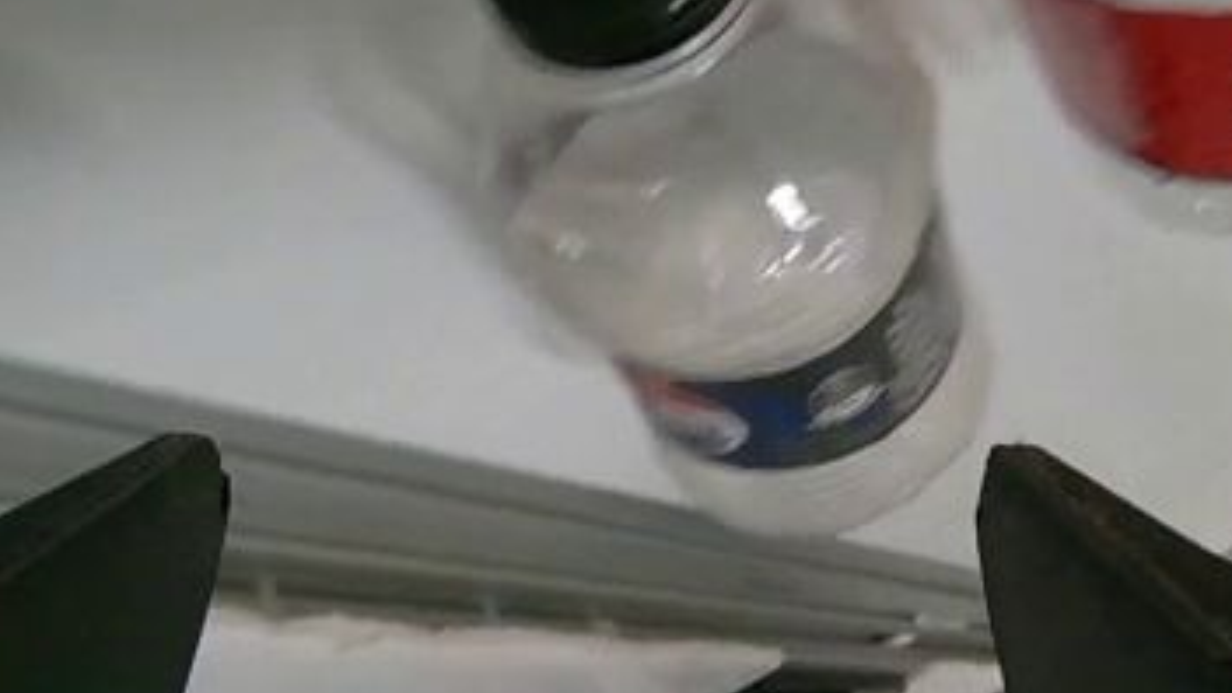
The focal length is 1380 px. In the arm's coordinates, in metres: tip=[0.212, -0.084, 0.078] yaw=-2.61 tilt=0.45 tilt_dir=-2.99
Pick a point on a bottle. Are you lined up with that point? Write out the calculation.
Bottle: pixel (712, 152)
Spot straight below the gripper: (389, 27)
Gap right in the picture ≈ 0.026 m
Gap up in the picture ≈ 0.011 m, after correcting for the viewing angle (in raw pixels, the point is below the landing spot)
Picture right, in the arm's axes = (cos(yaw), sin(yaw)) = (cos(-2.61), sin(-2.61)) = (-0.862, -0.507)
Picture up, in the arm's axes = (-sin(yaw), cos(yaw)) = (0.507, -0.862)
Move = gap right * picture right + gap up * picture up = 0.026 * (-0.862, -0.507) + 0.011 * (0.507, -0.862) = (-0.017, -0.023) m
Goal = tip + move = (0.212, -0.084) + (-0.017, -0.023) = (0.195, -0.107) m
Length of the move = sqrt((-0.017)^2 + (-0.023)^2) = 0.029 m
Lined up (within 0.02 m)? 0.029 >= 0.02, so no
